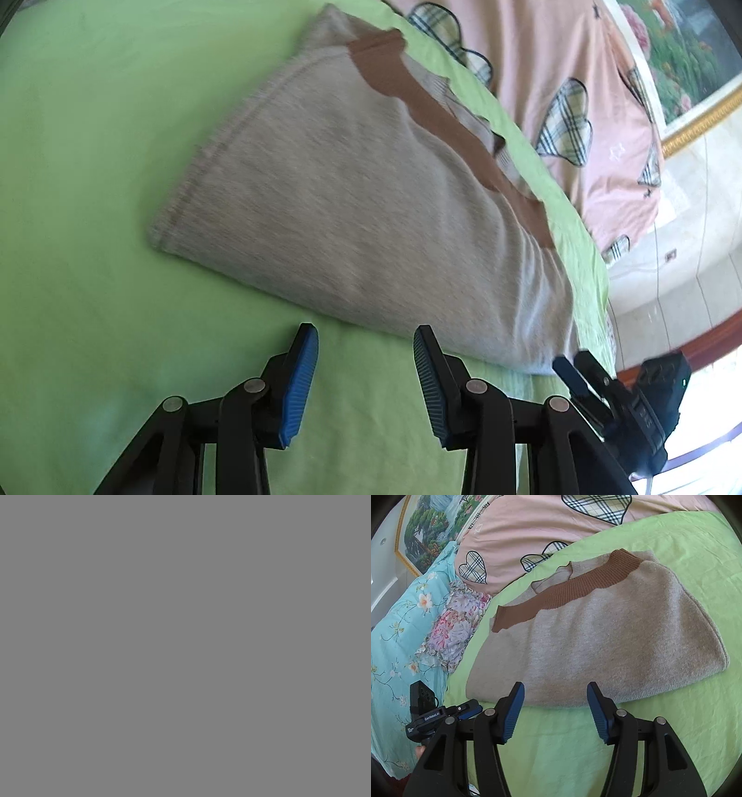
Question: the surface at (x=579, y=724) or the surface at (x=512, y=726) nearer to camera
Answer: surface at (x=512, y=726)

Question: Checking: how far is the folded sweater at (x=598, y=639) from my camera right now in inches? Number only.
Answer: 6.8

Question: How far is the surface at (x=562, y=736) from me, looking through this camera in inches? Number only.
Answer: 5.4

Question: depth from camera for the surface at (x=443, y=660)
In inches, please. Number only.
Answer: 20.7

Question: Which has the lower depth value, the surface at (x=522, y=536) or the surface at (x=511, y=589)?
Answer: surface at (x=522, y=536)

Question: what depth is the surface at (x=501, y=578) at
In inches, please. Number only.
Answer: 21.4

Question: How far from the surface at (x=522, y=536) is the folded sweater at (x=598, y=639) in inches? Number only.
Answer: 18.0

